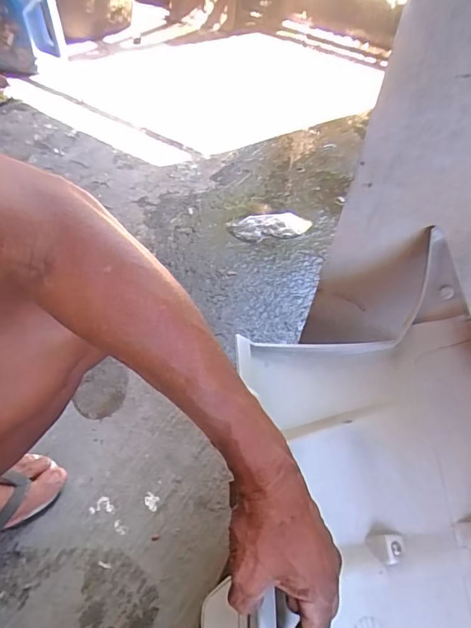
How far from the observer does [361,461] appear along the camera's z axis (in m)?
0.46

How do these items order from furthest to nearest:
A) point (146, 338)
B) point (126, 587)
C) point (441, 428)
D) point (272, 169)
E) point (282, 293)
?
point (272, 169)
point (282, 293)
point (126, 587)
point (441, 428)
point (146, 338)

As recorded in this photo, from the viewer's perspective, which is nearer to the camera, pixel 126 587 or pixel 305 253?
pixel 126 587

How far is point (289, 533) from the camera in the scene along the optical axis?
0.32 meters

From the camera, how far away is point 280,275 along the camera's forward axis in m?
0.81

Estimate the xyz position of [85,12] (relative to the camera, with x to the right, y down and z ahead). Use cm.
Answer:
(-37.7, -76.0, 114.1)

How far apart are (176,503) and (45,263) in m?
0.42

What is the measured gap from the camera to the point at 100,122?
40.90 inches

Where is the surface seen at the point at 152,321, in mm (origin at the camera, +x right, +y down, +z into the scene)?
(-55, 5, 302)

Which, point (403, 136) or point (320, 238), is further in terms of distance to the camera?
point (320, 238)

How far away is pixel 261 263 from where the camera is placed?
0.83 m

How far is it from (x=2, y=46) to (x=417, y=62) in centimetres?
104.2

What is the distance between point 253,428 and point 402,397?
226 mm

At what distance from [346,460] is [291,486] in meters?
0.15

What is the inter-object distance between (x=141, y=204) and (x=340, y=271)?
0.48 metres

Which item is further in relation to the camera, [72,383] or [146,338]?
[72,383]

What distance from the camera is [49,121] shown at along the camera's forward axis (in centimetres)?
102.2

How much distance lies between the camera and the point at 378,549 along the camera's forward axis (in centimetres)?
41.4

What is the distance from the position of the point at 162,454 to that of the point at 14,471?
18.5 cm

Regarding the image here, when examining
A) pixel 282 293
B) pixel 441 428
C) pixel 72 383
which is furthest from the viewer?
pixel 282 293

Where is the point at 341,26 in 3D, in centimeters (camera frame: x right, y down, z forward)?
(27.3, -73.9, 116.2)

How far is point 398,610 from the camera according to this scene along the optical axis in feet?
1.27

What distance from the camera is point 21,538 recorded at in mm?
560
